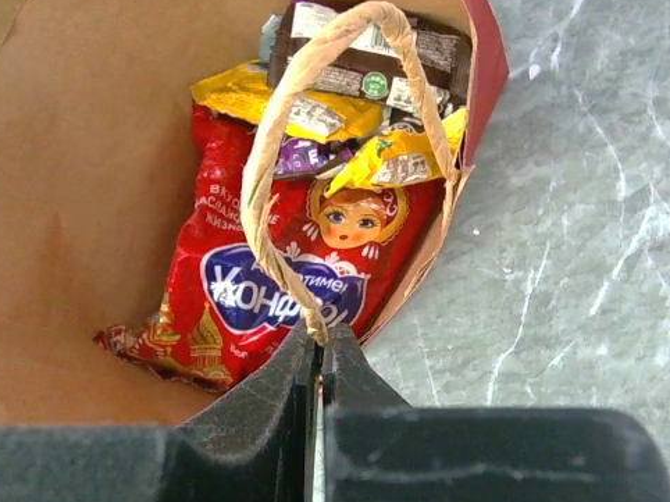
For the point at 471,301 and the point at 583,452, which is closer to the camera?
the point at 583,452

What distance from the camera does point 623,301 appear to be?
1.214 ft

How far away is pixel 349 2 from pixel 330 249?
0.156 m

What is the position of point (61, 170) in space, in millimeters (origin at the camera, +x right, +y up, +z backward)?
(-167, 49, -337)

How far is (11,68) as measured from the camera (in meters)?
0.304

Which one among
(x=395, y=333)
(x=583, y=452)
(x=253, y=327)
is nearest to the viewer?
(x=583, y=452)

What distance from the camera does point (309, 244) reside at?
14.05 inches

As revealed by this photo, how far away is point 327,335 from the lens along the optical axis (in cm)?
13.0

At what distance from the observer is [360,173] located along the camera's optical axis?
33.6cm

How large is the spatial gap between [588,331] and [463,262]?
0.100 metres

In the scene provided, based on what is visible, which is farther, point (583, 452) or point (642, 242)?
point (642, 242)

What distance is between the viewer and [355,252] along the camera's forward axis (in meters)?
0.350

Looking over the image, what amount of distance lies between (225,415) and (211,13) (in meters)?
0.337

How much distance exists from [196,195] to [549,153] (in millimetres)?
250

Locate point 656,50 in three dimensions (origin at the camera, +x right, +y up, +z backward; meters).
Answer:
(0.221, 0.138, -0.371)

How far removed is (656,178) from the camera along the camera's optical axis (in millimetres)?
367

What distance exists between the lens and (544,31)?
1.297 ft

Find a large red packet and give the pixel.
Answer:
[264, 288]
